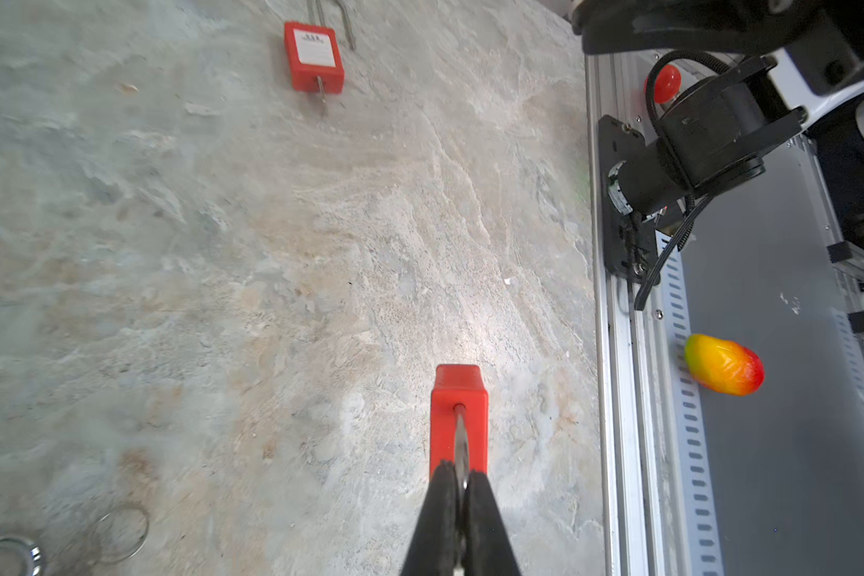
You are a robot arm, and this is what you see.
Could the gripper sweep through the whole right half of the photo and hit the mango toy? yes
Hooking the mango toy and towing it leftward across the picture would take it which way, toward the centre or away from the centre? toward the centre
